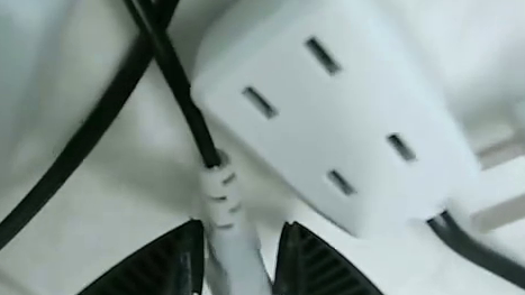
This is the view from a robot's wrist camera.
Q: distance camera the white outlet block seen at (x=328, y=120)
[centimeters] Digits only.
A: 8.6
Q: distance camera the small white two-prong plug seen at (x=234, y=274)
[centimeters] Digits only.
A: 12.2
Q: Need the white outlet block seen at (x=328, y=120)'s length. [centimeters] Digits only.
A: 5.5
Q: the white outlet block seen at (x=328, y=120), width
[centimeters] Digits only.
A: 3.2
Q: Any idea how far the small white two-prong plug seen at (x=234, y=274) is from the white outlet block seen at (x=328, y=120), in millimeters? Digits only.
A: 51
